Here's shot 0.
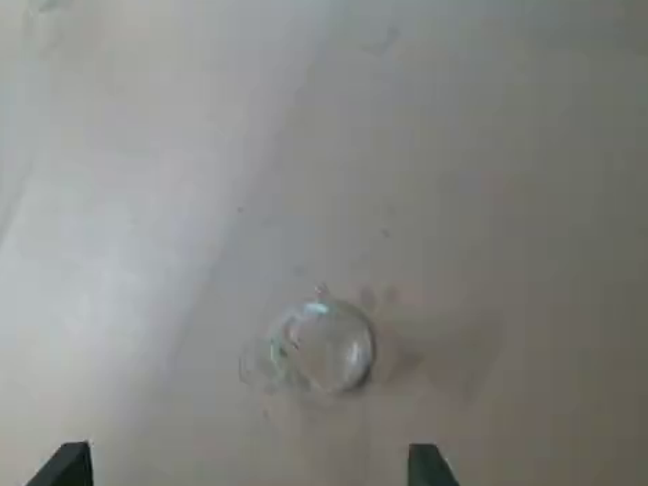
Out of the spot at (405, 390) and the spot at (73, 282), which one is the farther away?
the spot at (73, 282)

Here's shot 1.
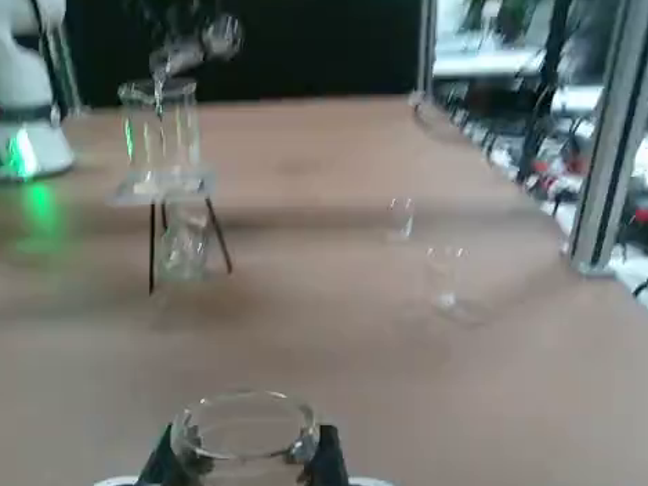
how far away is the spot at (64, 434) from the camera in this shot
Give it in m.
0.453 meters

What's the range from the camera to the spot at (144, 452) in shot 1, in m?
0.437 meters

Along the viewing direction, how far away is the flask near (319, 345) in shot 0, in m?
0.488 meters

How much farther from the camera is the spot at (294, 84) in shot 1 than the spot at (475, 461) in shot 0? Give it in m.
1.317 meters

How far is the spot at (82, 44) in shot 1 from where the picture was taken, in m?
1.681 meters

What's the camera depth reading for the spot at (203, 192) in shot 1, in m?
0.636 meters

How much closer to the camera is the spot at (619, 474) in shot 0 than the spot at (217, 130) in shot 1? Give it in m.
1.061 meters

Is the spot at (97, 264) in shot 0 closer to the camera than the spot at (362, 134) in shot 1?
yes

